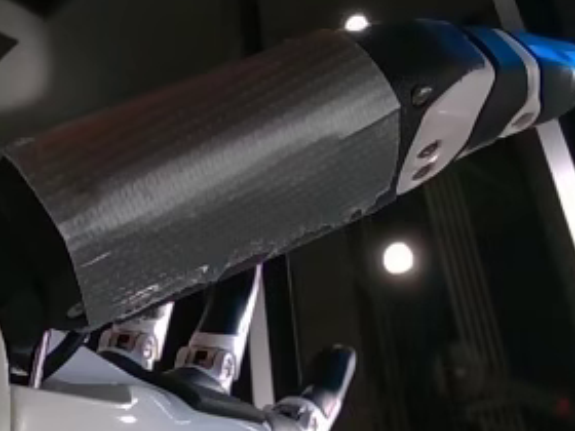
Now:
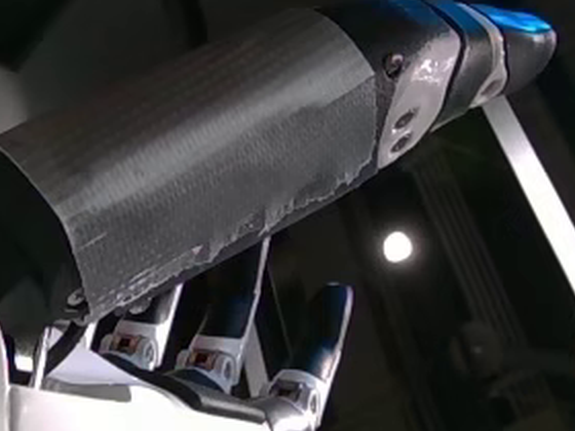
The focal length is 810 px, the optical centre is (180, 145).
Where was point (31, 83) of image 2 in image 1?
[60, 33]
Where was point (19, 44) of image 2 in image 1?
out of view
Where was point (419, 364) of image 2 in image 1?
[398, 374]
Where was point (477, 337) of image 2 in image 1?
[460, 358]
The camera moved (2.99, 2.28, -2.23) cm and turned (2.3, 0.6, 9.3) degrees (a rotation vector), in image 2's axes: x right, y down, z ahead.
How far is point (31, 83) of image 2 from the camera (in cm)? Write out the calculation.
In image 1: (60, 33)
Lens distortion: small
Corrected for the turn = (60, 33) rotated by (-2.3, -0.6, -9.3) degrees = (38, 87)
Parallax in x = 38 - 31 = 7 px, too small to triangulate
Estimated depth: about 403.3 cm
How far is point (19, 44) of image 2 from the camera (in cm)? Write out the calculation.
In image 1: out of view, so can't triangulate
Estimated depth: about 385.8 cm
